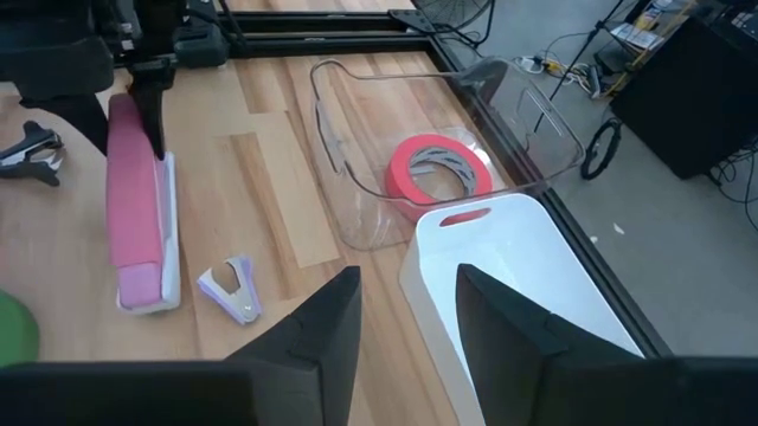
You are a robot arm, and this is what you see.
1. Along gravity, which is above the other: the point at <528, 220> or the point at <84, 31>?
the point at <84, 31>
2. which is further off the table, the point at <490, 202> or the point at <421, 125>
the point at <490, 202>
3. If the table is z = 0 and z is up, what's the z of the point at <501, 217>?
approx. 2.0 inches
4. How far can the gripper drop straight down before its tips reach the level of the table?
approx. 9.4 inches
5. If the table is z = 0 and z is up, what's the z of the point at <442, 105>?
approx. 0.0 inches
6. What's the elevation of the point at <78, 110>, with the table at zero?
approx. 3.8 inches
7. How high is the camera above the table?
approx. 13.1 inches
